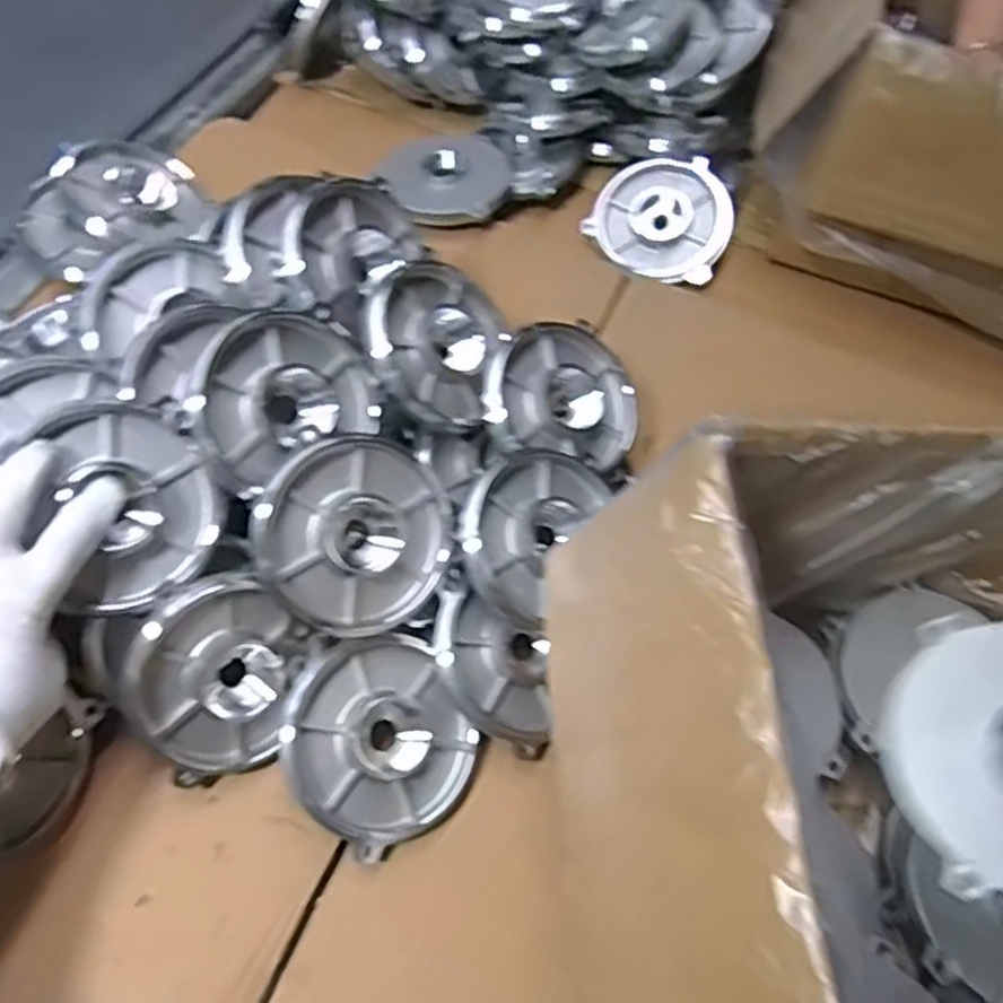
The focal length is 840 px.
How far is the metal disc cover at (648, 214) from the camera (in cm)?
73.7
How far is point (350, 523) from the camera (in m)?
0.466
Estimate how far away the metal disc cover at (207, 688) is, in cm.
45.4
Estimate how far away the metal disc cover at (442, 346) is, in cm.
53.5
